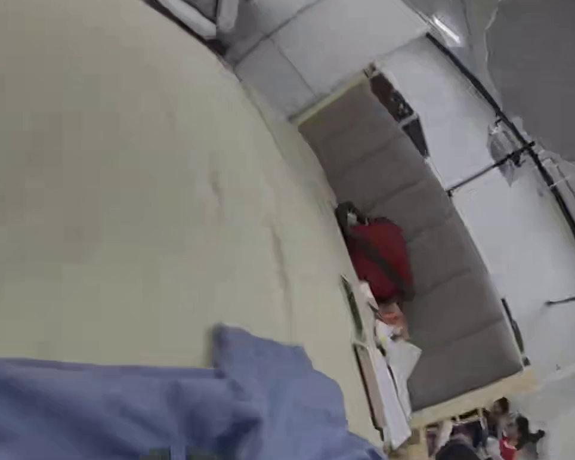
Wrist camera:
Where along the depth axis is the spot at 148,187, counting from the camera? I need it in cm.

It's roughly 30.3 centimeters from the lens.

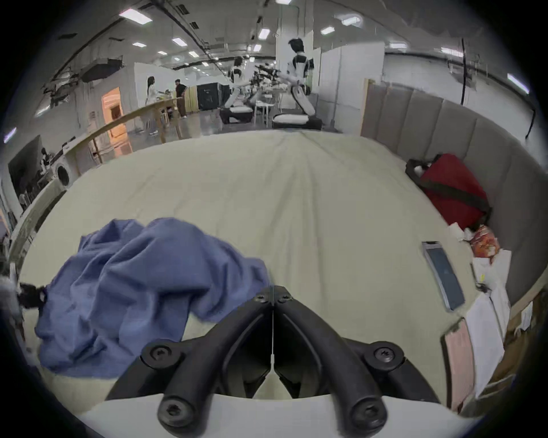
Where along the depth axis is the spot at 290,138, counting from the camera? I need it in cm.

It's roughly 63.4 centimeters from the lens.

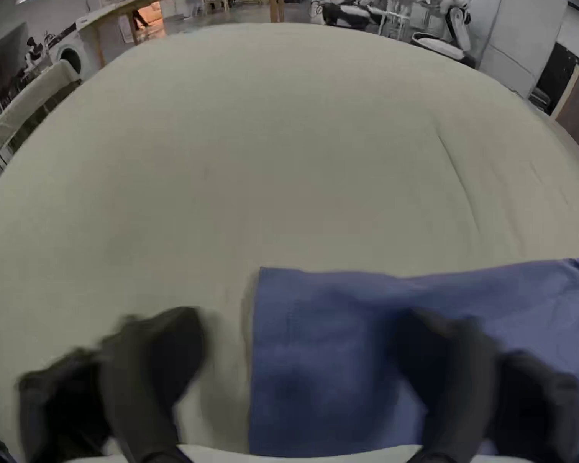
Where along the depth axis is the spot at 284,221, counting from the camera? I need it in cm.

It's roughly 13.3 centimeters from the lens.

